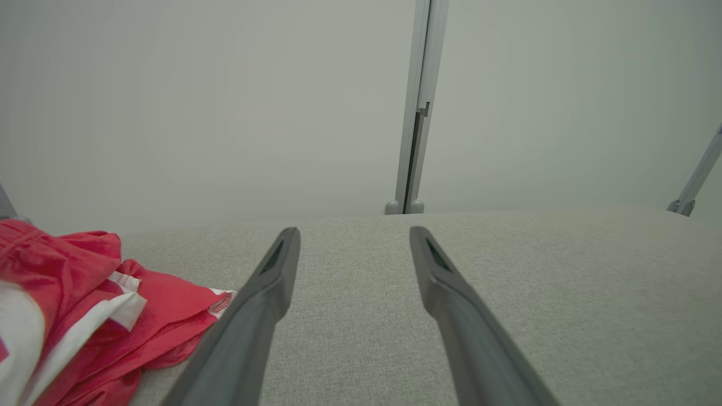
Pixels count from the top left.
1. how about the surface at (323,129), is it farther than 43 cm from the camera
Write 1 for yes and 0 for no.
1
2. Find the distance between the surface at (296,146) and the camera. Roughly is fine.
Approximately 68 cm.
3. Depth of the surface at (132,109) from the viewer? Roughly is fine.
Approximately 58 cm.
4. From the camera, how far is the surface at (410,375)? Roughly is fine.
Its depth is about 21 cm.
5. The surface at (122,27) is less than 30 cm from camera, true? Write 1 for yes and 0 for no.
0
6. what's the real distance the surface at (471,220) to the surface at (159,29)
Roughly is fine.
It's about 70 cm.
